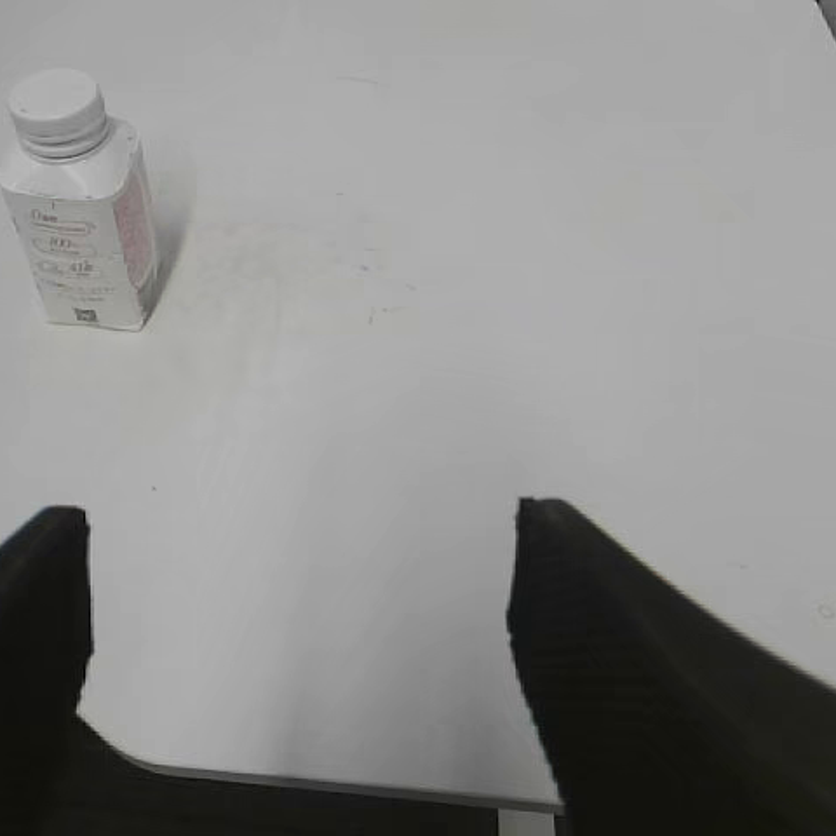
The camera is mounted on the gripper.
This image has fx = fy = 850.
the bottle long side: 13 cm
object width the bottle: 6 cm
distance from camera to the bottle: 39 cm
